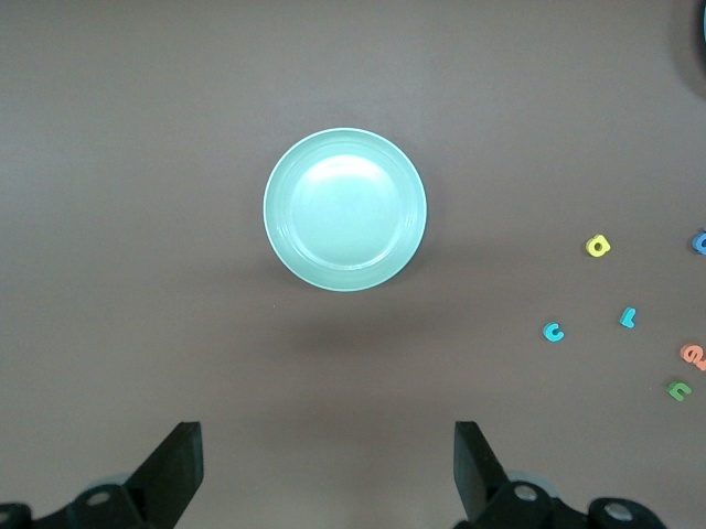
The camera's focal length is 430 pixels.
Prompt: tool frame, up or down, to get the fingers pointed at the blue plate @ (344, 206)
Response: Up

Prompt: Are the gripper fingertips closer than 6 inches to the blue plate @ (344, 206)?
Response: No

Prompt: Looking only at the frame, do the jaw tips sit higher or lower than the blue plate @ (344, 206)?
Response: Lower

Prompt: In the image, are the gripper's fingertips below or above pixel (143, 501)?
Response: Above

